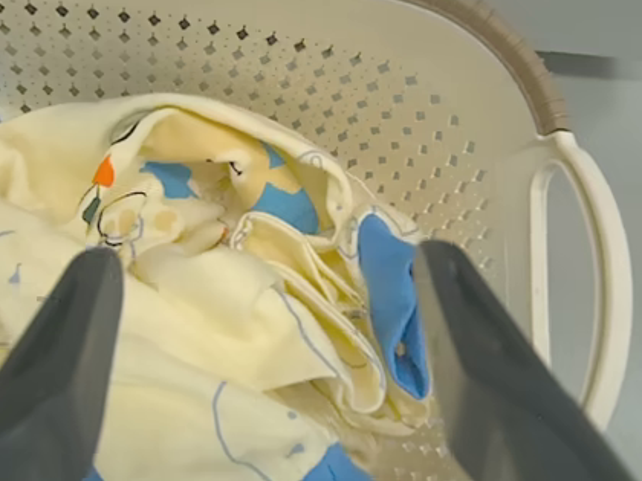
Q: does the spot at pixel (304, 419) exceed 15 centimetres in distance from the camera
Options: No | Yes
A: Yes
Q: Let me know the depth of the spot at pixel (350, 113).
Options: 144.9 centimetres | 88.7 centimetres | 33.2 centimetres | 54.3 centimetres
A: 33.2 centimetres
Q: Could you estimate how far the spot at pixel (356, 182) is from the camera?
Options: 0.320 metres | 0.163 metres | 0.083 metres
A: 0.320 metres
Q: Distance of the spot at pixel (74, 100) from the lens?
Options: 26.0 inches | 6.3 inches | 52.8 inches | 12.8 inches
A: 12.8 inches
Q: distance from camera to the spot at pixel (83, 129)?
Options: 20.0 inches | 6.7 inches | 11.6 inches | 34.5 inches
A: 11.6 inches
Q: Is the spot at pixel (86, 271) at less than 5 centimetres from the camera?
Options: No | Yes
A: No
